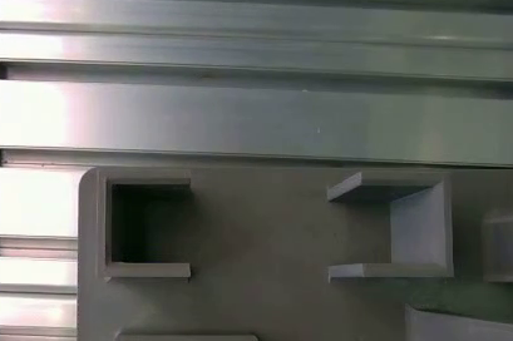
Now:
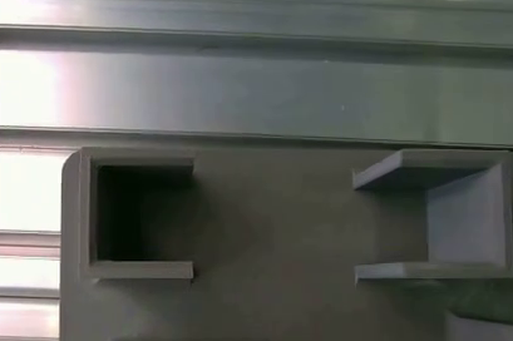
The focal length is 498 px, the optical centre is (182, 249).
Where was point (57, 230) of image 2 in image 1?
[74, 235]
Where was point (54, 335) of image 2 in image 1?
[73, 325]
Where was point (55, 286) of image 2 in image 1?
[74, 283]
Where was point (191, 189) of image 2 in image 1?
[189, 201]
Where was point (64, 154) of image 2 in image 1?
[81, 170]
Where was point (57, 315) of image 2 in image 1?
[75, 308]
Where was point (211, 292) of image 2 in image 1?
[206, 289]
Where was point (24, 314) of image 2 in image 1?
[46, 307]
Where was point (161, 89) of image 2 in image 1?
[163, 115]
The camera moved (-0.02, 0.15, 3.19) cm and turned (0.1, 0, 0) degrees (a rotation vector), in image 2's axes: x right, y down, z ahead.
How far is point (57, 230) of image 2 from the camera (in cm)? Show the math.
Match in image 1: (74, 235)
Lens distortion: small
Without the rotation = (74, 235) rotated by (-0.1, 0, 0) degrees = (74, 236)
Shift in x = 74 − 57 = 17 px
Pixels from centre = 74 − 182 = -108 px
Depth = (focal length × move right − pixels from centre × move ahead) / shift = (498 × (-0.02) − (-108) × 3.19) / 17 = (-9.96 − (-344.52)) / 17 = 334.56 / 17 = 19.7 cm
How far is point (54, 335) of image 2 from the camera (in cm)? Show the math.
Match in image 1: (73, 325)
Lens distortion: small
Without the rotation = (73, 325) rotated by (-0.1, 0, 0) degrees = (73, 326)
Shift in x = 73 − 54 = 19 px
Pixels from centre = 73 − 182 = -109 px
Depth = (focal length × move right − pixels from centre × move ahead) / shift = (498 × (-0.02) − (-109) × 3.19) / 19 = (-9.96 − (-347.71)) / 19 = 337.75 / 19 = 17.8 cm
